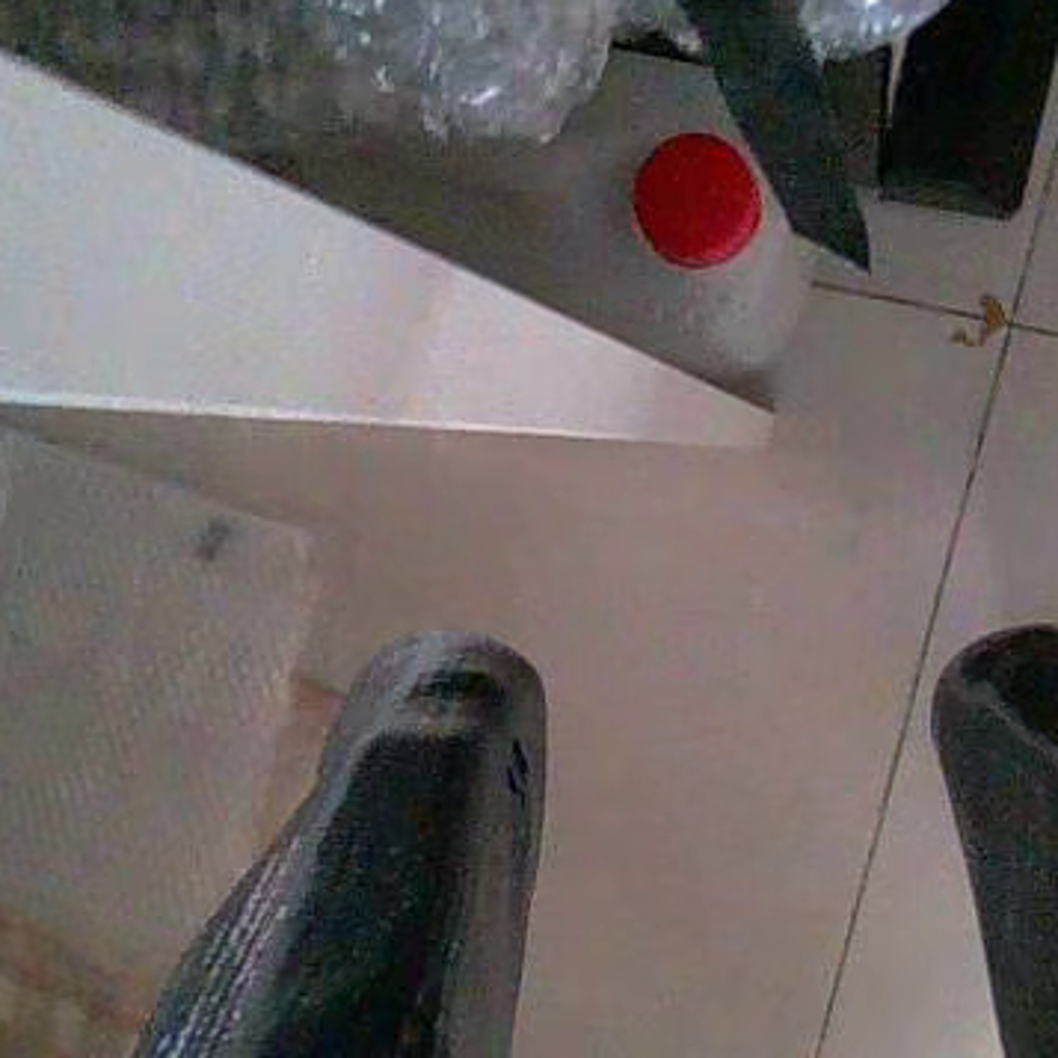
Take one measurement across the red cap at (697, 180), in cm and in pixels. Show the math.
True size ~ 4.3 cm
Opposite edges: (697, 131), (697, 268)
Size in the image = 268 - 131 = 137 px
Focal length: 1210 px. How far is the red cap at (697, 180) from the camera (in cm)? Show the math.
Distance from the camera = focal length * true size / size in the image = 1210 * 4.3 / 137 = 38.0 cm
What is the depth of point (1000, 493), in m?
0.635
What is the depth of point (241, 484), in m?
0.723
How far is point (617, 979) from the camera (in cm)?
71.0
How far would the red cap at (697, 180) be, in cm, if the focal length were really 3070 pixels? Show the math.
Distance from the camera = focal length * true size / size in the image = 3070 * 4.3 / 137 = 96.4 cm
